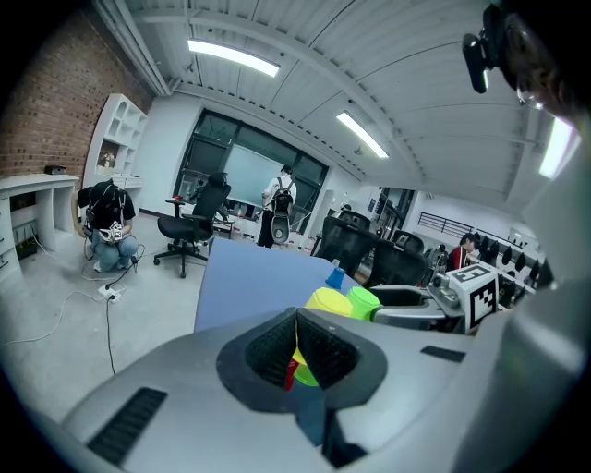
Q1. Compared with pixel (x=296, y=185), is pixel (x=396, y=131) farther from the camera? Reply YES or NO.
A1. NO

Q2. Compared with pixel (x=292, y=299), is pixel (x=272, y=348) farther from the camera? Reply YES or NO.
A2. NO

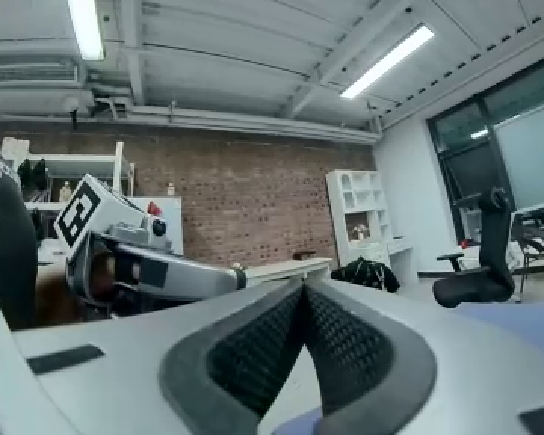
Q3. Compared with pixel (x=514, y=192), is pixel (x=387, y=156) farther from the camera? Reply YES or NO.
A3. YES

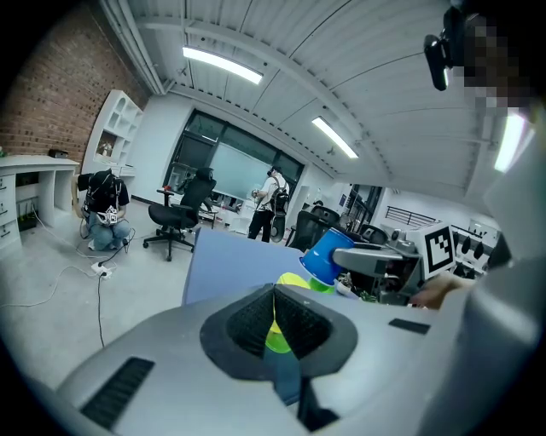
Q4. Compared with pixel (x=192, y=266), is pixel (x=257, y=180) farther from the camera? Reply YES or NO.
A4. YES

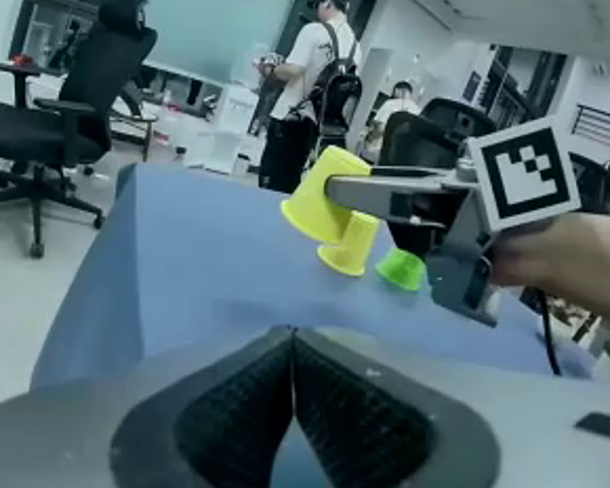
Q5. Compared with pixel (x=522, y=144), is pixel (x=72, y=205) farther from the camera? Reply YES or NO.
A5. YES

